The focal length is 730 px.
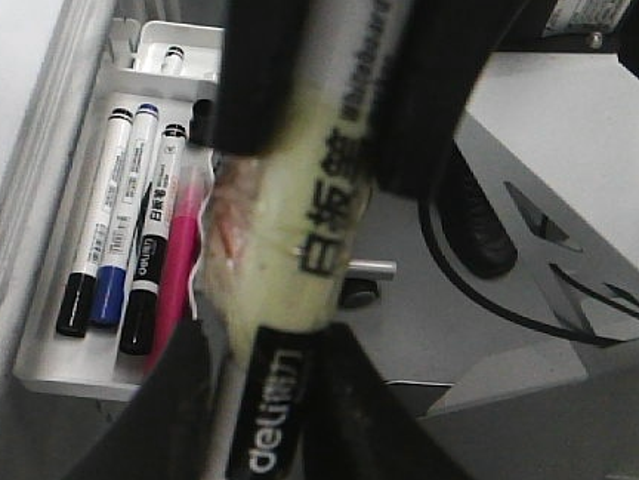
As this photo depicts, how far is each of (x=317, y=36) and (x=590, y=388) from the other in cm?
50.5

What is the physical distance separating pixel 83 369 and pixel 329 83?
1.038 feet

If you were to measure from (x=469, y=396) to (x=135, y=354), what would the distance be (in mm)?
520

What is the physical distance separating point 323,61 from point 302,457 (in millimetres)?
59

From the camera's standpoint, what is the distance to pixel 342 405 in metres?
0.09

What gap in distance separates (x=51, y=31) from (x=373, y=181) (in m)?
0.20

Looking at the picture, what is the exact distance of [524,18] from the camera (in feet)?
1.27

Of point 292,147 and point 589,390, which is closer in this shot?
point 292,147

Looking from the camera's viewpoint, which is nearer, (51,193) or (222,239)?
(222,239)

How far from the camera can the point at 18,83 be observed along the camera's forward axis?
242mm

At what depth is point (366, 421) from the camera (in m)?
0.09

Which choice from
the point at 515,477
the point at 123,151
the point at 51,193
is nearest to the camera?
the point at 51,193

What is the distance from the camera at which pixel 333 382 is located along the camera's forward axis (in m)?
0.10

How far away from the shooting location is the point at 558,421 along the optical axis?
0.57 m

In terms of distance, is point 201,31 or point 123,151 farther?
point 201,31

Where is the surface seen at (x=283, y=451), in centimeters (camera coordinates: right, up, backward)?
(-0.5, -3.0, -10.9)

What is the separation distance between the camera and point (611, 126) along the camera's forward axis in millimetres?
411

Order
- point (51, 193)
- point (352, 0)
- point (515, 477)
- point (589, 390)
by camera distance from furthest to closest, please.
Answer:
point (515, 477), point (589, 390), point (51, 193), point (352, 0)

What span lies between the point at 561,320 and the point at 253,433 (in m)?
0.44

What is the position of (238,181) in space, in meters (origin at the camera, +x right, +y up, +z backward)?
(-0.011, 0.008, -0.100)

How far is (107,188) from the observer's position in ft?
1.36

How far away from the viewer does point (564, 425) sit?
56.3 cm

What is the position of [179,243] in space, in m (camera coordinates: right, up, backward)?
(-0.077, -0.002, -0.400)
